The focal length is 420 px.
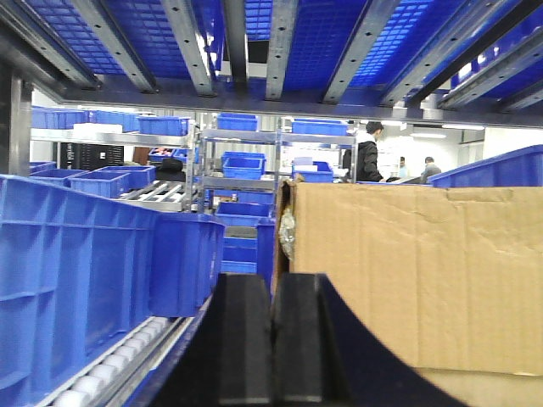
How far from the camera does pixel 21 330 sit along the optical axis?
11.62 inches

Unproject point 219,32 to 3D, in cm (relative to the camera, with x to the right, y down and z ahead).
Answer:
(-12.4, -34.3, 92.3)

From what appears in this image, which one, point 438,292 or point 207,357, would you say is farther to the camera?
point 438,292

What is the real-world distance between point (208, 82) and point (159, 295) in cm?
52.7

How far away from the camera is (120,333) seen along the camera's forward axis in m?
0.504

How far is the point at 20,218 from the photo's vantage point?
286 millimetres

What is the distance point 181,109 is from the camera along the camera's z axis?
1.051m

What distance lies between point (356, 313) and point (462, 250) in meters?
0.109

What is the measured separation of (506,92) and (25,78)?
3.845 feet

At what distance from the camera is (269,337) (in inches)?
3.41

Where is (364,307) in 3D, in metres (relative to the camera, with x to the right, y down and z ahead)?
(0.078, 0.105, 0.370)

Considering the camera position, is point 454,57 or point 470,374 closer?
point 470,374

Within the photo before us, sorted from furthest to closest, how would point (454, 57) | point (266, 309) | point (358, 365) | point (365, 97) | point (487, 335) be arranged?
point (365, 97) > point (454, 57) > point (487, 335) > point (266, 309) > point (358, 365)

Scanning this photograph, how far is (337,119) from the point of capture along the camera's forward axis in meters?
1.086

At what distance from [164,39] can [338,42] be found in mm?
353

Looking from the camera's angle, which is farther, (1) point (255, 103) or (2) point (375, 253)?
(1) point (255, 103)

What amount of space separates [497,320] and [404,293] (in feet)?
0.262

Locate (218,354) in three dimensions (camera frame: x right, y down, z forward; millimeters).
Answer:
(-11, 32, 80)

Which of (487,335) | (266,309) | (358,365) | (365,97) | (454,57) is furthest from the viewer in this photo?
(365,97)

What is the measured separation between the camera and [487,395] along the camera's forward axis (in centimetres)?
36.1

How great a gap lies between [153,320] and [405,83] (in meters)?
0.737

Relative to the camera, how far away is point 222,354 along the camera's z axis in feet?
0.263

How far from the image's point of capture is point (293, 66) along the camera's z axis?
0.966m
